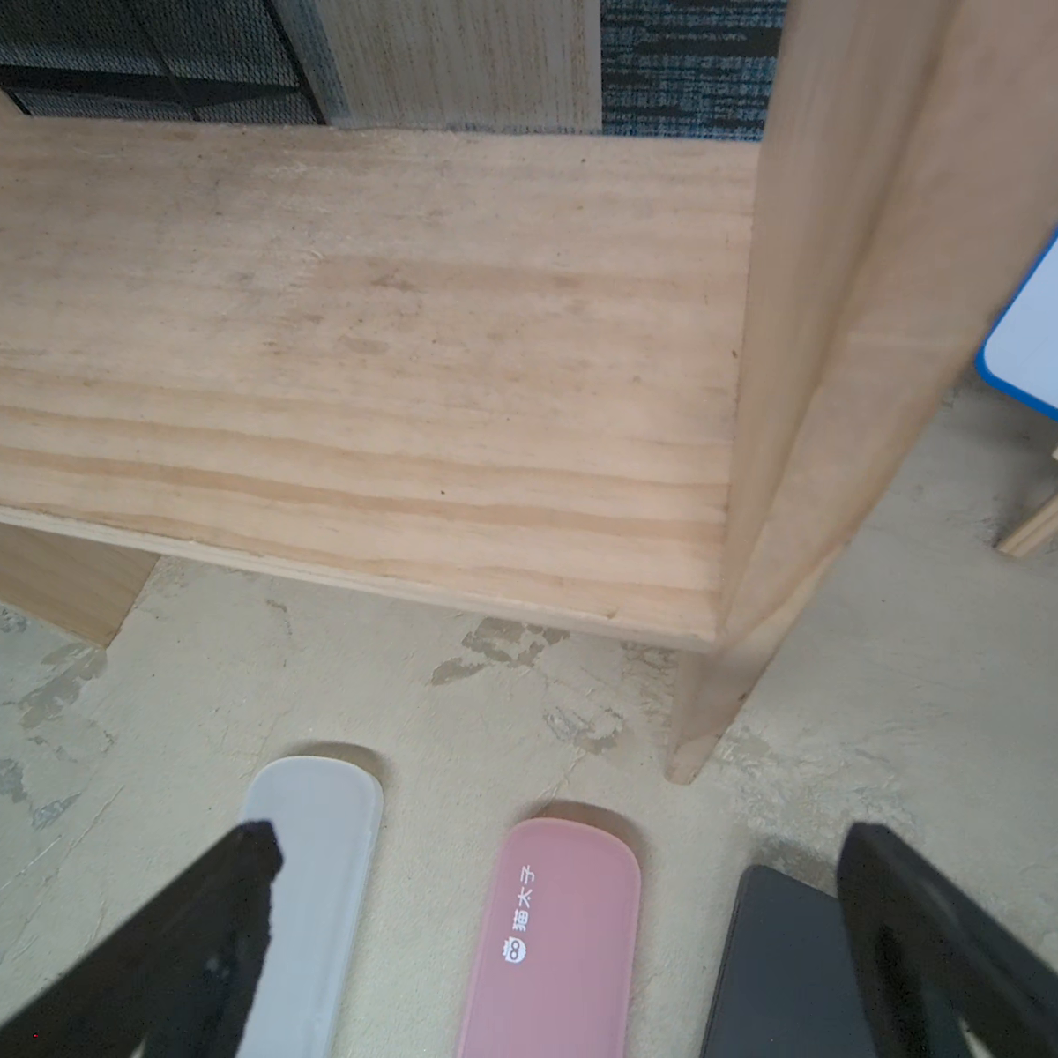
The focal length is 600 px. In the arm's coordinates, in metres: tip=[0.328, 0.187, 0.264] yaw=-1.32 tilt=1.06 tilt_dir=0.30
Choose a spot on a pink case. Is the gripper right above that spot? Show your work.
Pink case: pixel (560, 920)
Spot straight below the gripper: (598, 925)
Gap right in the picture ~ -0.019 m
Gap up in the picture ~ 0.002 m
Picture right, in the arm's axes = (cos(yaw), sin(yaw)) = (cos(-1.32), sin(-1.32)) = (0.248, -0.969)
Picture up, in the arm's axes = (-sin(yaw), cos(yaw)) = (0.969, 0.248)
Move = gap right * picture right + gap up * picture up = -0.019 * (0.248, -0.969) + 0.002 * (0.969, 0.248) = (-0.003, 0.019) m
Target = tip + move = (0.328, 0.187) + (-0.003, 0.019) = (0.325, 0.206) m
Length of the move = sqrt((-0.003)**2 + 0.019**2) = 0.019 m
Lined up (within 0.02 m)? 0.019 < 0.02, so yes
